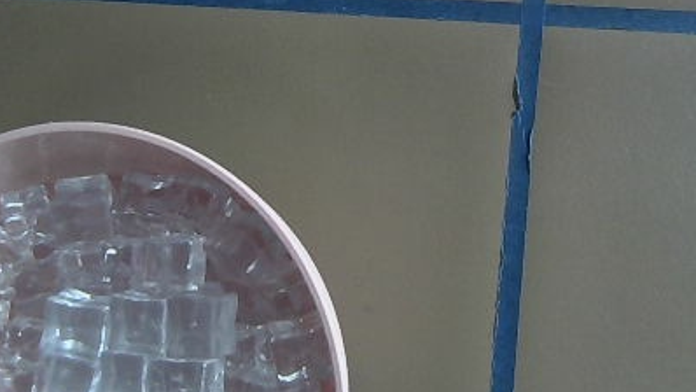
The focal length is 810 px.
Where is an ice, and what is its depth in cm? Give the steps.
Position in the image: (135, 312)
Edge pixels: (136, 353), (139, 293)
Size in pixels = sqrt((139 - 136)^2 + (353 - 293)^2) = 60 px
Physical size: about 2.4 cm
Depth = focal length * physical size / size in pixels = 810 * 2.4 / 60 = 32.4 cm
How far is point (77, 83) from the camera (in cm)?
39.8
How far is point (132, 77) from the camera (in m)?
0.394
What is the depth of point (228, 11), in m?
0.390
